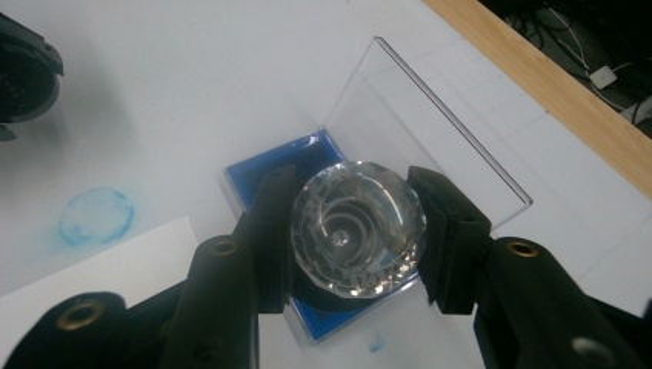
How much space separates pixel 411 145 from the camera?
0.277 metres

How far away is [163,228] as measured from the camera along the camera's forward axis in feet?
0.770

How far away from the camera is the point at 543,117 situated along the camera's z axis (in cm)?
32.1

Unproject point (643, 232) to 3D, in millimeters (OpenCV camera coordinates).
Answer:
(258, 39, 269)

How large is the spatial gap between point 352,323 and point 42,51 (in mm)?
264

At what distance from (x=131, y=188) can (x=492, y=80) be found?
0.346 metres

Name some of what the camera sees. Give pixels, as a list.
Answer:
- faceted clear handle (354, 226)

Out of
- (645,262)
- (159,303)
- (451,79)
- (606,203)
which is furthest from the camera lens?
(451,79)

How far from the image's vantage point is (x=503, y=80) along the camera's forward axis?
0.342 metres

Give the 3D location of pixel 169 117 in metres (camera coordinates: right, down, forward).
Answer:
(-0.131, -0.056, 0.281)

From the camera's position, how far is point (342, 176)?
0.088 meters

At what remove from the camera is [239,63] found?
0.318m

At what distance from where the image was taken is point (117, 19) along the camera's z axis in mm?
331

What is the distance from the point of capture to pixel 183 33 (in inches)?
13.03

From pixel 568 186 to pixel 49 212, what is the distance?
0.405 m

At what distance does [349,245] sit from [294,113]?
0.744 feet

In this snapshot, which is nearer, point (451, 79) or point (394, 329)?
point (394, 329)

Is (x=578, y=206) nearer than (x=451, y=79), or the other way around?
(x=578, y=206)
